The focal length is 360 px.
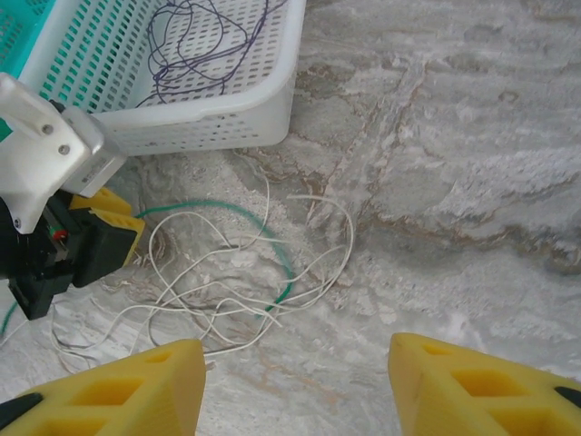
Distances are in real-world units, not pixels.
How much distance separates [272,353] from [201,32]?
38.1 cm

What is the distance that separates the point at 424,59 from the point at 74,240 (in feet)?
1.079

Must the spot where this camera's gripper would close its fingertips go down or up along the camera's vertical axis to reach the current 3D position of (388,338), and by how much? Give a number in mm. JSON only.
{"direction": "down", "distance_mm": 48}

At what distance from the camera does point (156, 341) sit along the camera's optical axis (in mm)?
295

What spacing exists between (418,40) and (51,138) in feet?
1.059

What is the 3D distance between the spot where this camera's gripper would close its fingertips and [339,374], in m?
0.173

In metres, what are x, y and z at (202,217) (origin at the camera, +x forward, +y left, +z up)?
(0.331, 0.083, 0.001)

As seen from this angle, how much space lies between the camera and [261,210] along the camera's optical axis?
31.6 centimetres

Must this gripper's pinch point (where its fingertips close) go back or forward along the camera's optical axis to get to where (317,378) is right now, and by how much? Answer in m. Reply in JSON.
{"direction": "forward", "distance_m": 0.156}

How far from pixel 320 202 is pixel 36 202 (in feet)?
0.653

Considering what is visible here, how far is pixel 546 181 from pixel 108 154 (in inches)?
11.96

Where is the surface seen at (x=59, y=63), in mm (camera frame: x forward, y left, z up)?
(345, 228, 153)

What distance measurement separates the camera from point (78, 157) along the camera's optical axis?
199 mm

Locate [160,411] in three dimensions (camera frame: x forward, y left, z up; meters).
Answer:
(0.067, 0.025, -0.037)

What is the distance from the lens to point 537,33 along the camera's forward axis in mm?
308

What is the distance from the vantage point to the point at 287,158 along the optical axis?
0.331 metres

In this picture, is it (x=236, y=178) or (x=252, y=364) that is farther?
(x=236, y=178)

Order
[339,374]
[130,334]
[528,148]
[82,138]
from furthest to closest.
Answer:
1. [130,334]
2. [528,148]
3. [339,374]
4. [82,138]

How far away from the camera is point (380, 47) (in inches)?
13.83

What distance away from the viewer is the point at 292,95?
33.4 cm

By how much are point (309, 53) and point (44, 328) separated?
38.0 centimetres

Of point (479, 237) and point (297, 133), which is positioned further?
point (297, 133)

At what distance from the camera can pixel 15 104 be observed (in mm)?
186

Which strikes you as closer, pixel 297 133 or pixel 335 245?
pixel 335 245

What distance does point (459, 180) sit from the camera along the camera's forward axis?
27.6cm

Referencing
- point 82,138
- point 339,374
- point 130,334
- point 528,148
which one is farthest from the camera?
point 130,334

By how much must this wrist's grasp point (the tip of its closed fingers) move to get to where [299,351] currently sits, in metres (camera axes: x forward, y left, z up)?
(0.167, -0.004, -0.063)
